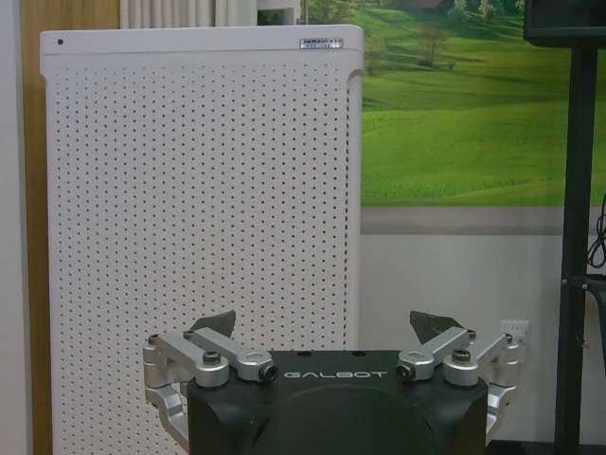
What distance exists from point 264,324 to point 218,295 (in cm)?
9.3

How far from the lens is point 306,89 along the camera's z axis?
605mm

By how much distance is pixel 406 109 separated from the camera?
1.109 metres

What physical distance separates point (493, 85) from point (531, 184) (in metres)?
0.310

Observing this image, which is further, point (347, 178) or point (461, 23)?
point (461, 23)

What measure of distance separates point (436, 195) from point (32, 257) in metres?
1.017

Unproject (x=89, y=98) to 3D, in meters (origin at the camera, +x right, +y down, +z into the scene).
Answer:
(-0.364, -0.231, 0.632)

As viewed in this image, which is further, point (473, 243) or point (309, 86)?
point (473, 243)

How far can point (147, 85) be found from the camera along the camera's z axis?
0.624 metres

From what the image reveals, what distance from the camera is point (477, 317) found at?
1129mm

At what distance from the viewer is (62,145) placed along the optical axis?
64.0 centimetres

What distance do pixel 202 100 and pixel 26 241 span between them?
0.437 metres

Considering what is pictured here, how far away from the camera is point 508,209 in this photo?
43.38 inches

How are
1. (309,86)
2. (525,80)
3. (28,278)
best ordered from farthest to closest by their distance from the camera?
(525,80) > (28,278) > (309,86)

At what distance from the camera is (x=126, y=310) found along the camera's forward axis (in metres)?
0.649

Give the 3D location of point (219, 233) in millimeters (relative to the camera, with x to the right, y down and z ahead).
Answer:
(-141, 0, 630)

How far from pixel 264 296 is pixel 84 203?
351 mm

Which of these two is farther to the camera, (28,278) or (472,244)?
(472,244)

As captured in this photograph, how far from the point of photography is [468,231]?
43.94 inches

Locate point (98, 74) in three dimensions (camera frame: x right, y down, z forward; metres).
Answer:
(-0.348, -0.270, 0.629)

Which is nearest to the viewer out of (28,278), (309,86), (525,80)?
(309,86)

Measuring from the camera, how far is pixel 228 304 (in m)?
0.634

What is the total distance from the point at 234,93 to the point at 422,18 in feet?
2.558
